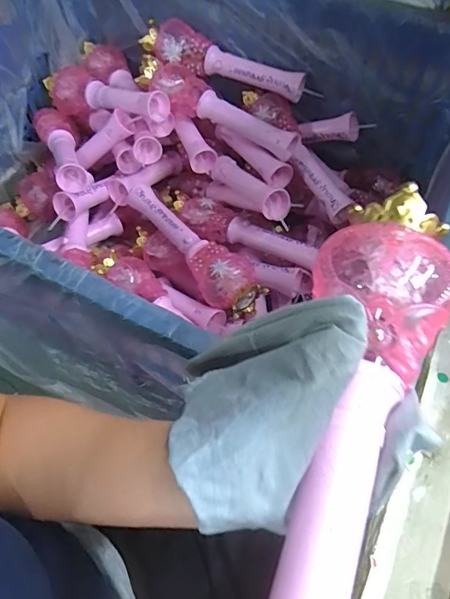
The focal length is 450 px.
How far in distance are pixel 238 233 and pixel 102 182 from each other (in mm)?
267

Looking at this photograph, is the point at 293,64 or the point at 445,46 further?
the point at 293,64

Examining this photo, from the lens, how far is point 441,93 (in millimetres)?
711

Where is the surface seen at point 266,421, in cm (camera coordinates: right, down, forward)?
(2.2, 6.4, 23.7)

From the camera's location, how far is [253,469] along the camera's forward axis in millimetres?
236

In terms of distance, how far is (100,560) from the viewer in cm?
38.3

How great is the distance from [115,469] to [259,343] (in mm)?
118

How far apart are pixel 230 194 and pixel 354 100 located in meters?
0.267

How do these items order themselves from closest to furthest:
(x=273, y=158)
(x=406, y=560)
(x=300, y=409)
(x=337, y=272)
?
(x=300, y=409) → (x=337, y=272) → (x=406, y=560) → (x=273, y=158)

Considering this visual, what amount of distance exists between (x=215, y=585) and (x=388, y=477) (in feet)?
0.860

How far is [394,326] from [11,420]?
0.845 ft

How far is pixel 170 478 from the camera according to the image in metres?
0.247

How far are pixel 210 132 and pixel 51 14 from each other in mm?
396

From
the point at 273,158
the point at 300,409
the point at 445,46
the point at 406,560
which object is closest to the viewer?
the point at 300,409

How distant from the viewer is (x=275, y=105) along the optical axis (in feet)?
2.722

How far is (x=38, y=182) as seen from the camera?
2.890 ft

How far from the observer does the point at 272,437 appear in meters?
0.234

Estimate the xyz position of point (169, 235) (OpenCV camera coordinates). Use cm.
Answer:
(-9.3, -10.9, 76.9)

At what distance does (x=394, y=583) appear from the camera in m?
0.326

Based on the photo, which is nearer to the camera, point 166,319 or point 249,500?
point 249,500

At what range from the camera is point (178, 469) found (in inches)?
9.44

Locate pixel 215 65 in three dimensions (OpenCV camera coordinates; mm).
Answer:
(-17, -421, 813)

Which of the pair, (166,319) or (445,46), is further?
(445,46)
